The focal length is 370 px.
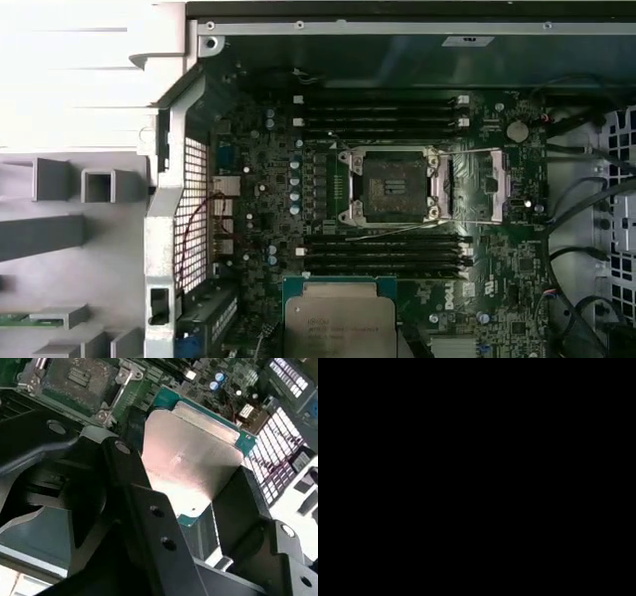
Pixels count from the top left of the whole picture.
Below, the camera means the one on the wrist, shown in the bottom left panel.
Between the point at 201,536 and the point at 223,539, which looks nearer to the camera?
the point at 223,539

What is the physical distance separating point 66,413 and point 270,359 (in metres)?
0.199

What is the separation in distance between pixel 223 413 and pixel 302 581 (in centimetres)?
27.9

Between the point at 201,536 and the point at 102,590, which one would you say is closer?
the point at 102,590

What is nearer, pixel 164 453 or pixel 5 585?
pixel 164 453

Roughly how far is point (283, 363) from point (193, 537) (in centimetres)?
16.6

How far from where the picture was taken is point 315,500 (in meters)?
0.389

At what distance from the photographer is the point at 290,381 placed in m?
0.275

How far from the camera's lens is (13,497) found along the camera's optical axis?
0.325 ft

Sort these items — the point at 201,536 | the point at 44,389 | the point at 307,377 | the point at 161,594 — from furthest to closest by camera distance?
the point at 44,389 → the point at 201,536 → the point at 307,377 → the point at 161,594

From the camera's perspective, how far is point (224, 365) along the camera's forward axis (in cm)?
33.6

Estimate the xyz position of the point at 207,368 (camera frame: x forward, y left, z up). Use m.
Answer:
(0.337, -0.044, 0.099)

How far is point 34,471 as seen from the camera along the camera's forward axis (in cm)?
9.9

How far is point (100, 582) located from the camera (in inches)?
2.79

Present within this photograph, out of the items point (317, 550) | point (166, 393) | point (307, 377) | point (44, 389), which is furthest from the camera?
point (317, 550)

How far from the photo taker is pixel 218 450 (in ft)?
0.471

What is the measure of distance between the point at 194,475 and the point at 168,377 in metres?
0.216

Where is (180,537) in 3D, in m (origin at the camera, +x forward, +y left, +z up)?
(0.082, -0.005, -0.014)

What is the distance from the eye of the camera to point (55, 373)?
13.39 inches

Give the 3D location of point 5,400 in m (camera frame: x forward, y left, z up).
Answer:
(0.349, 0.146, 0.072)

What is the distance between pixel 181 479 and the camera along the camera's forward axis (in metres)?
0.150

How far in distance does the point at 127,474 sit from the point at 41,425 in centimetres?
2.9
